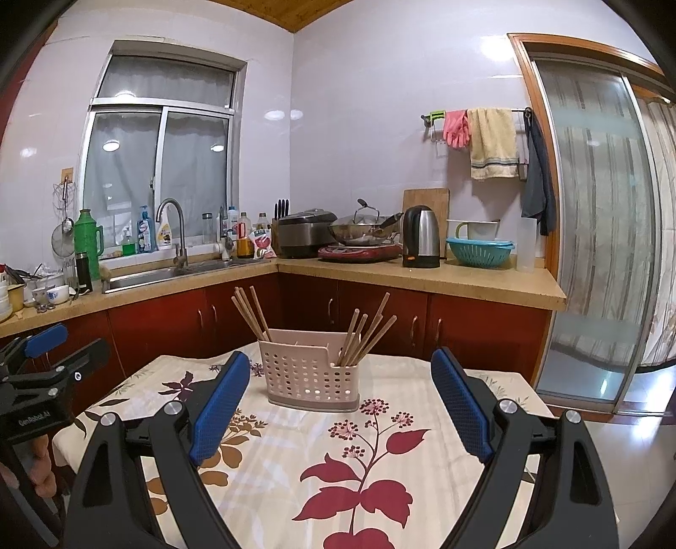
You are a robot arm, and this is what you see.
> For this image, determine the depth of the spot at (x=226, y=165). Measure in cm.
159.6 centimeters
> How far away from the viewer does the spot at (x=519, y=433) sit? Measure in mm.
59 millimeters
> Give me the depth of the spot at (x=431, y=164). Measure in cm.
117.9 centimeters
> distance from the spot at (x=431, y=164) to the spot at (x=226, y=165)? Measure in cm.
137.6 centimeters
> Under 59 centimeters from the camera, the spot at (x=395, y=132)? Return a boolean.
false
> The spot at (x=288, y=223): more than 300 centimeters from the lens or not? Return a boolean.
false
